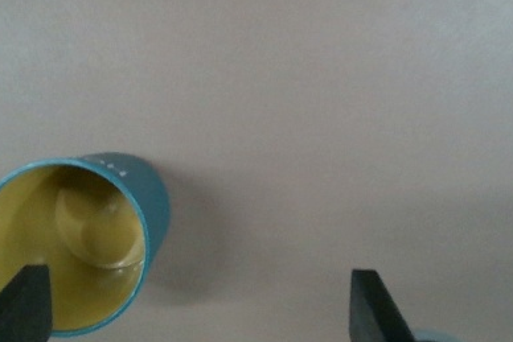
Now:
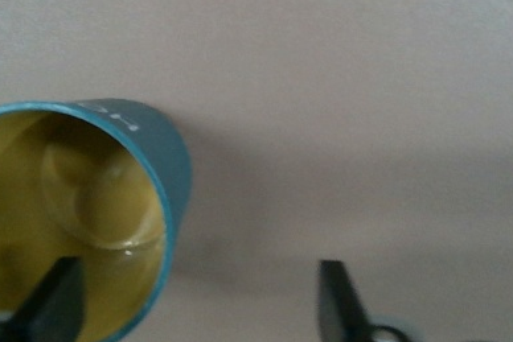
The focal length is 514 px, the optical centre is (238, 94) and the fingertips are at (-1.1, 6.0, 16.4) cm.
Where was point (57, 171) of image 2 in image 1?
[67, 209]
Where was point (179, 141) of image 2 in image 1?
[159, 184]
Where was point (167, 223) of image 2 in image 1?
[146, 245]
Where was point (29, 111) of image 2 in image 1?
[48, 165]
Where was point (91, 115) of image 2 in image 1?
[94, 166]
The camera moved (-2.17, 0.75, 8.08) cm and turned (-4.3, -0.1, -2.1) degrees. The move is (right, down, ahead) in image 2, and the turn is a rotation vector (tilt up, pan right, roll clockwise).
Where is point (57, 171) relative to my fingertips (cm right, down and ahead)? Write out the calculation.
Same point in image 1: (67, 209)
Lens distortion: small, but the shift is too small to rely on once the turn is undone
Depth ≈ 24.7 cm
Right of the camera = (x - centre x) · depth / focal length = (57 - 238) · 24.7 / 514 = -8.7 cm
Down from the camera = (y - centre y) · depth / focal length = (171 - 94) · 24.7 / 514 = 3.7 cm
Offset = (right, down, depth) - fingertips = (-8.7, 3.7, 24.7) - (-1.1, 6.0, 16.4) = (-7.6, -2.3, 8.3) cm
If I closed now, would that point be between the fingertips? no
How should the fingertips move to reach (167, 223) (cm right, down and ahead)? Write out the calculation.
Same point in image 1: (146, 245)
Lens distortion: small
Corrected for the turn = (146, 245) rotated by (4.3, 0.1, 2.1) degrees = (144, 201)
Disparity in x = 144 - 167 = -23 px
Pixels from centre = 144 - 238 = -94 px
Depth = (focal length · move right - pixels from centre · move ahead) / disparity = (514 · (-2.17) - (-94) · 8.08) / (-23) = (-1115.38 - (-759.52)) / (-23) = -355.86 / (-23) = 15.5 cm
Right of the camera = (x - centre x) · depth / focal length = (167 - 238) · 15.5 / 514 = -2.1 cm
Down from the camera = (y - centre y) · depth / focal length = (223 - 94) · 15.5 / 514 = 3.9 cm
Offset = (right, down, depth) - fingertips = (-2.1, 3.9, 15.5) - (-1.1, 6.0, 16.4) = (-1.0, -2.1, -0.9) cm
If I closed now, would that point be between the fingertips? no
